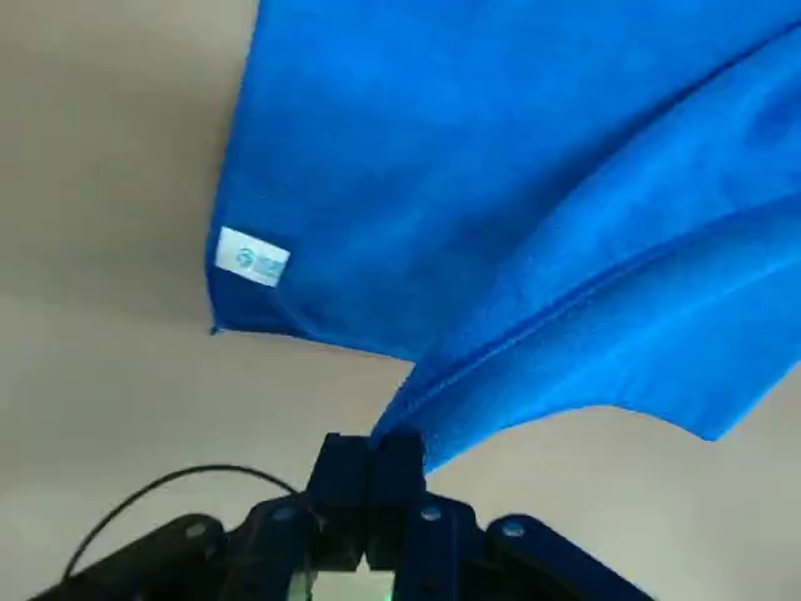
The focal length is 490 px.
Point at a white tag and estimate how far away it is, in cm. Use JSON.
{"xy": [253, 263], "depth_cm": 24.9}
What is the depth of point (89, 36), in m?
0.198
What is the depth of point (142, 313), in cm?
26.5
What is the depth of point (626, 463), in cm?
38.2
